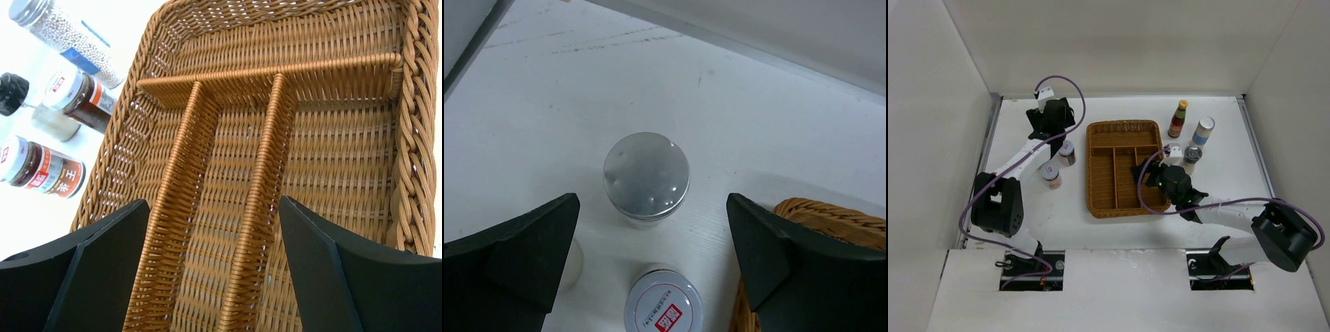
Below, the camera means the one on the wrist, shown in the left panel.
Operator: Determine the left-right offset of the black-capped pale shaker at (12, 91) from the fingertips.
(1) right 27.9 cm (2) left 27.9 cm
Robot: 2
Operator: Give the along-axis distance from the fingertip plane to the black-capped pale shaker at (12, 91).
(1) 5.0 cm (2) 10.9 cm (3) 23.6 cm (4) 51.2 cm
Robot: 3
